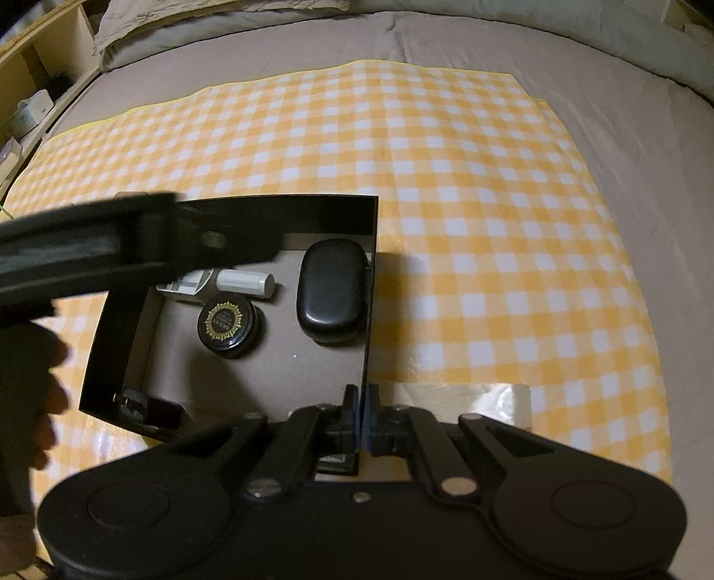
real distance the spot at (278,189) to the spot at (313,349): 17.3 cm
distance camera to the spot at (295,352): 24.2 cm
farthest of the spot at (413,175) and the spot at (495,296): The spot at (413,175)
